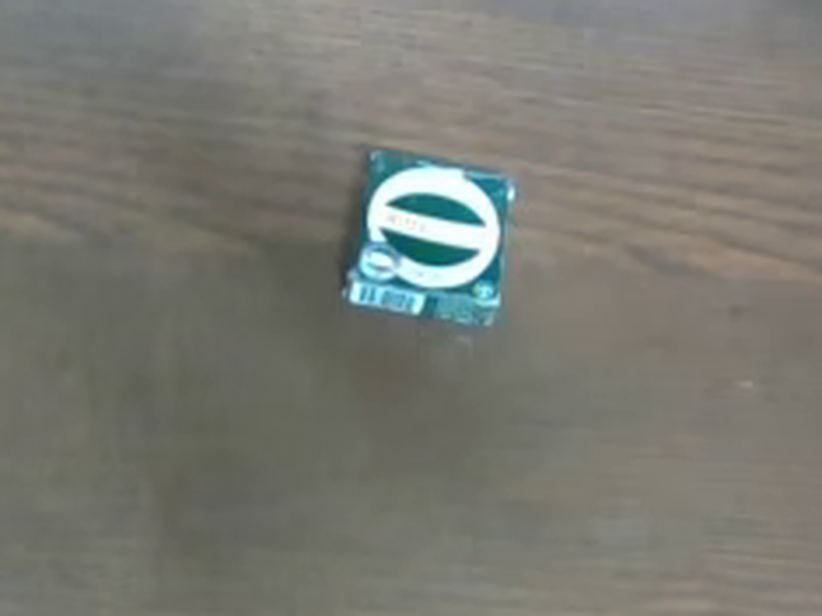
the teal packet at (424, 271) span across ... 6 centimetres
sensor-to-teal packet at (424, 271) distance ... 48 centimetres
